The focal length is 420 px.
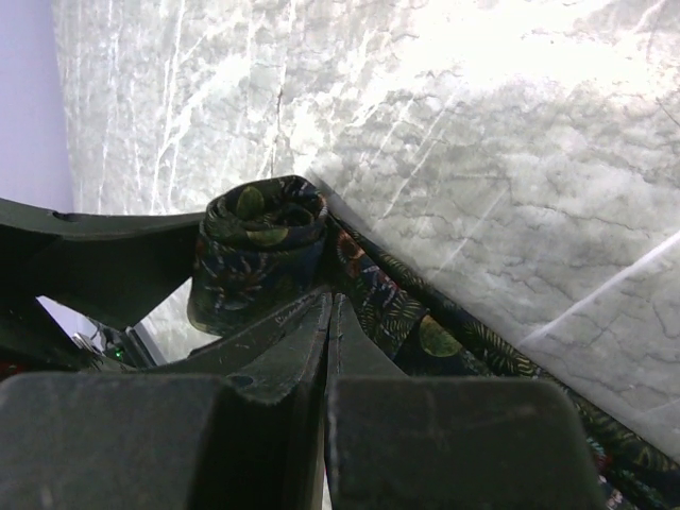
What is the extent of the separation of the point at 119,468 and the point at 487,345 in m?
0.140

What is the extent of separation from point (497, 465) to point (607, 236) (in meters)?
0.113

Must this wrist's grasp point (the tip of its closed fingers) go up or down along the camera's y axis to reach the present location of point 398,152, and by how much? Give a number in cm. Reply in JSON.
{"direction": "up", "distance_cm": 5.9}

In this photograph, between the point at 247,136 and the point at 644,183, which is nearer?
the point at 644,183

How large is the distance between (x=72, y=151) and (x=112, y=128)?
204 millimetres

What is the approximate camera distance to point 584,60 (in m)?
0.116

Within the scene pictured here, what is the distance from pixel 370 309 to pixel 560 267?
77 millimetres

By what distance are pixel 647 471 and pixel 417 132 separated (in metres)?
0.131

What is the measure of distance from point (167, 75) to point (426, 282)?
10.37 inches

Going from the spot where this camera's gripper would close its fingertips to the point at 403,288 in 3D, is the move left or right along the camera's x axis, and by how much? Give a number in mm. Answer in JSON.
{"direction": "right", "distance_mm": 28}

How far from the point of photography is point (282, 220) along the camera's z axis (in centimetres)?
19.6

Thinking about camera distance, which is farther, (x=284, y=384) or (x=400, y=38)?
(x=400, y=38)

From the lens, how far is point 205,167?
0.964 feet

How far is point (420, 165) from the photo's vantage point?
163 millimetres

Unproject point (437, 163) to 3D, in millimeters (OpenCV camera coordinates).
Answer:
(34, -34, 157)

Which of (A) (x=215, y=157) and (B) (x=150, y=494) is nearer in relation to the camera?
(B) (x=150, y=494)

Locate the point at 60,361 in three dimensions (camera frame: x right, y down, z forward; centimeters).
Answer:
(-8.3, 3.1, 11.9)

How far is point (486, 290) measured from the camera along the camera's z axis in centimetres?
15.2

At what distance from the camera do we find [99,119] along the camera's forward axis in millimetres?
459

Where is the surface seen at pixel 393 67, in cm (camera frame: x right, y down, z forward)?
(1.8, -7.3, 16.3)

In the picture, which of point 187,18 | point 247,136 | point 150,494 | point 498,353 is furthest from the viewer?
point 187,18

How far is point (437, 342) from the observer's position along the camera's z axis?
0.161m

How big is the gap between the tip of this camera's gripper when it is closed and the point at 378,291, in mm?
33

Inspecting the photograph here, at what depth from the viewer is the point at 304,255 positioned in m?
0.179

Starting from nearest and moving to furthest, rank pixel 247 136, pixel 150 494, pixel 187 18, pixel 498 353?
pixel 150 494, pixel 498 353, pixel 247 136, pixel 187 18

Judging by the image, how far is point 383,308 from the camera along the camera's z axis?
17.5 centimetres

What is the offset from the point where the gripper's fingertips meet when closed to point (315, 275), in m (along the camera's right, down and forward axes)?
(-0.010, -0.008, 0.049)
